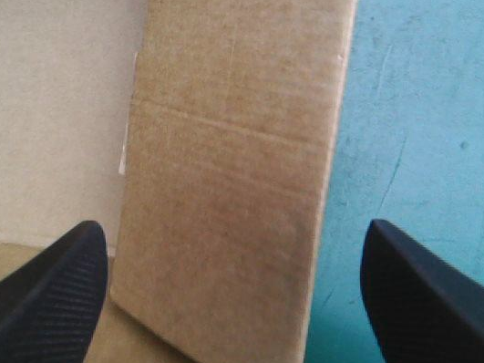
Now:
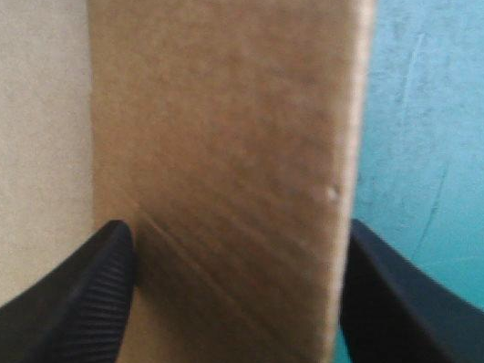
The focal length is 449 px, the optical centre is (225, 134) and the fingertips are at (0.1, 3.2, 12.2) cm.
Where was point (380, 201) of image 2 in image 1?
[361, 157]
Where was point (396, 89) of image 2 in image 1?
[374, 80]
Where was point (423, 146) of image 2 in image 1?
[391, 119]
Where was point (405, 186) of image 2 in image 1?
[378, 147]
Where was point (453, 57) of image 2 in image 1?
[410, 61]
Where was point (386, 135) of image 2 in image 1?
[366, 110]
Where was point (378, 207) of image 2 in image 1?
[360, 161]
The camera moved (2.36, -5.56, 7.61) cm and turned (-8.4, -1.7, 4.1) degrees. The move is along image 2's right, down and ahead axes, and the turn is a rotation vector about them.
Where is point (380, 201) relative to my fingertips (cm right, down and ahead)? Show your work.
Same point in image 1: (361, 157)
Lens distortion: small
Without the rotation = (361, 157) rotated by (8.4, 1.7, -4.1) degrees = (375, 81)
Parallax in y = 81 - 201 = -120 px
Pixels from centre = 81 - 134 = -53 px
Depth = (focal length * move down - pixels from centre * move ahead) / parallax = (449 * (-5.56) - (-53) * 7.61) / (-120) = (-2496.44 - (-403.33)) / (-120) = -2093.11 / (-120) = 17.4 cm
Right of the camera = (x - centre x) * depth / focal length = (380 - 225) * 17.4 / 449 = 6.0 cm
Down from the camera = (y - centre y) * depth / focal length = (201 - 134) * 17.4 / 449 = 2.6 cm
Offset = (right, down, depth) - fingertips = (6.0, 2.6, 17.4) - (0.1, 3.2, 12.2) = (5.9, -0.6, 5.2) cm
If I closed now, would that point be between the fingertips? no
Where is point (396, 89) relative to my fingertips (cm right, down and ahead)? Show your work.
Same point in image 1: (374, 80)
Lens distortion: small
Without the rotation = (374, 80) rotated by (8.4, 1.7, -4.1) degrees = (387, -1)
Parallax in y = -1 - 89 = -90 px
Pixels from centre = -1 - 134 = -135 px
Depth = (focal length * move down - pixels from centre * move ahead) / parallax = (449 * (-5.56) - (-135) * 7.61) / (-90) = (-2496.44 - (-1027.35)) / (-90) = -1469.09 / (-90) = 16.3 cm
Right of the camera = (x - centre x) * depth / focal length = (396 - 225) * 16.3 / 449 = 6.2 cm
Down from the camera = (y - centre y) * depth / focal length = (89 - 134) * 16.3 / 449 = -1.6 cm
Offset = (right, down, depth) - fingertips = (6.2, -1.6, 16.3) - (0.1, 3.2, 12.2) = (6.1, -4.8, 4.1) cm
If I closed now, would that point be between the fingertips? no
